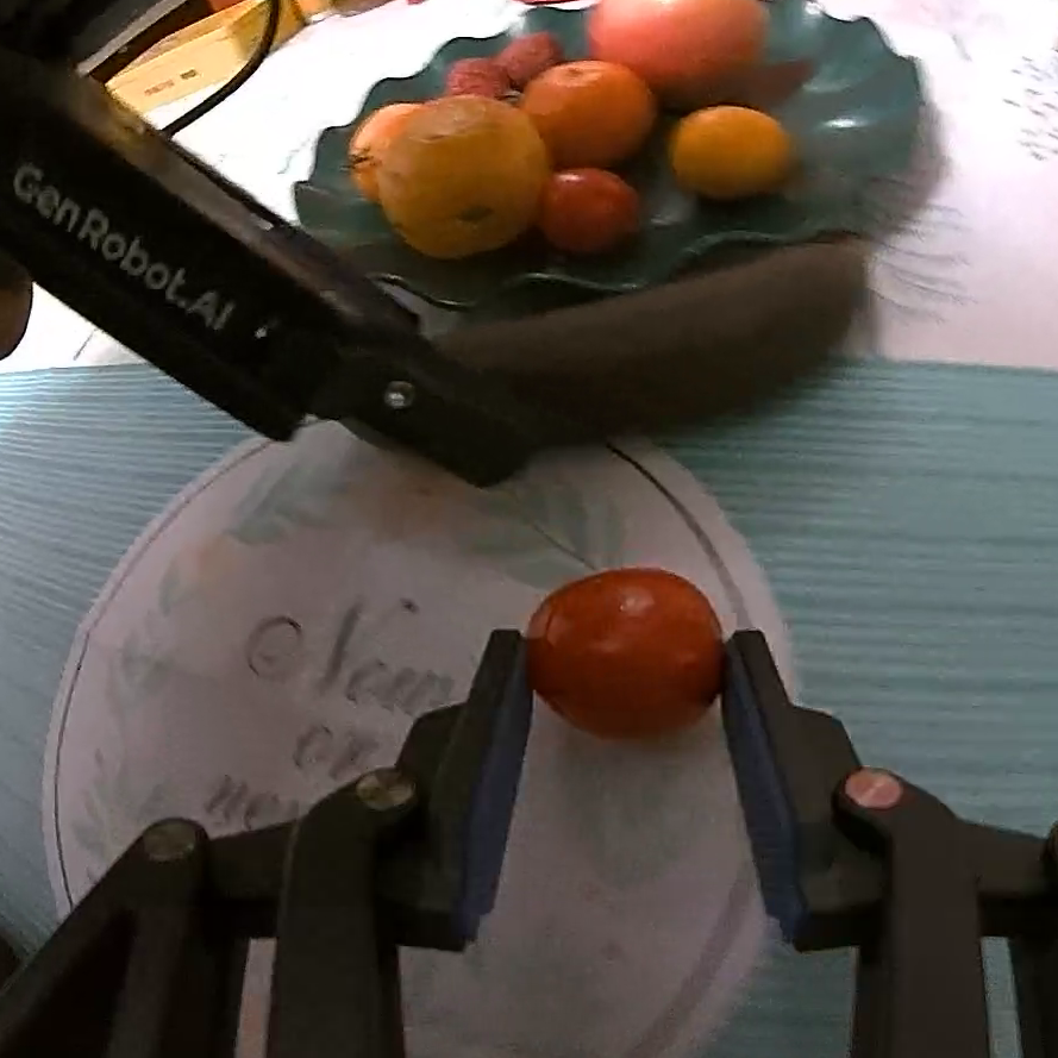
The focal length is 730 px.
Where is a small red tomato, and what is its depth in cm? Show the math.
Location: (625, 649)
Edge pixels: (527, 653), (721, 653)
Apparent size = 721 - 527 = 194 px
Actual size: about 3.2 cm
Distance = focal length * actual size / apparent size = 730 * 3.2 / 194 = 12.0 cm
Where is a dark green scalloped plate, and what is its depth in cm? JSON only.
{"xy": [831, 79], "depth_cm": 25.3}
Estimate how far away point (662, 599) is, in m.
0.115
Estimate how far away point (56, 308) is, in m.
0.308
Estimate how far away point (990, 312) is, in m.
0.182
